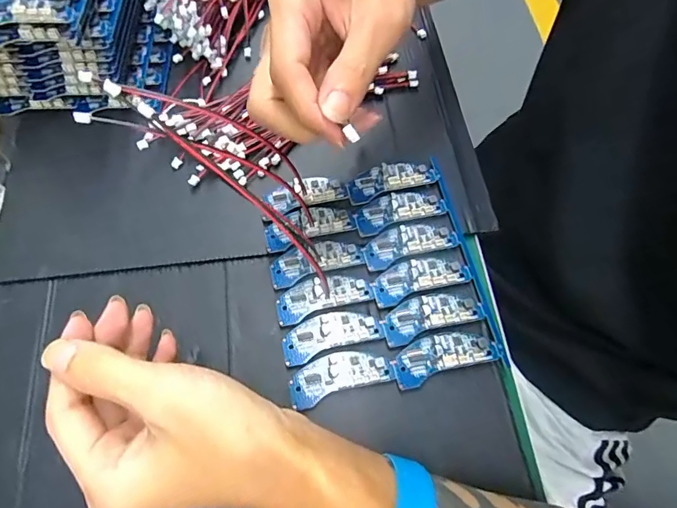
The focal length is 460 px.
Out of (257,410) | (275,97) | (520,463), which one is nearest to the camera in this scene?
(257,410)

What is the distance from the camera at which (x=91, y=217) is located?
0.331 m

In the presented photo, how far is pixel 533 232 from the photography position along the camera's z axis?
16.38 inches

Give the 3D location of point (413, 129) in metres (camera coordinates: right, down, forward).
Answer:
(0.066, -0.111, 0.411)

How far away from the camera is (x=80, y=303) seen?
0.299 m

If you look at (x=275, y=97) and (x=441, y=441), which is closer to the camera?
(x=275, y=97)

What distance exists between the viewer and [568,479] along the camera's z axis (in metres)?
0.435

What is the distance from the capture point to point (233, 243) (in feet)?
1.054

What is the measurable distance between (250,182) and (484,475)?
0.249m

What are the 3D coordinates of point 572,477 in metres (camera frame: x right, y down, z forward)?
(0.214, 0.206, 0.436)

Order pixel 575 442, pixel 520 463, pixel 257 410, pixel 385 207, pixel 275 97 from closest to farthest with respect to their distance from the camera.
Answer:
1. pixel 257 410
2. pixel 275 97
3. pixel 520 463
4. pixel 385 207
5. pixel 575 442

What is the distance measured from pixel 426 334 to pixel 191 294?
6.22 inches

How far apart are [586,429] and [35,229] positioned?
0.509m

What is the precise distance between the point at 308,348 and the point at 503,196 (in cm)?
23.9

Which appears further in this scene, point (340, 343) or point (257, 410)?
point (340, 343)

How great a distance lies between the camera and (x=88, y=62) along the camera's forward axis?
334 mm

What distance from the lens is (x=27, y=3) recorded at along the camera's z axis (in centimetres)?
29.2

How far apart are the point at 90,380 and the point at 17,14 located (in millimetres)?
259

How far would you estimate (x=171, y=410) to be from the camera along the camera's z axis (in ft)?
0.570

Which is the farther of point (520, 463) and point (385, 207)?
point (385, 207)

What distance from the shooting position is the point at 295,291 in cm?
30.3

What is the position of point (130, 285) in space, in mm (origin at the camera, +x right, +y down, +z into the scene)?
(-143, 21, 307)

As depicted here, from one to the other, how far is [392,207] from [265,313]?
0.116 metres
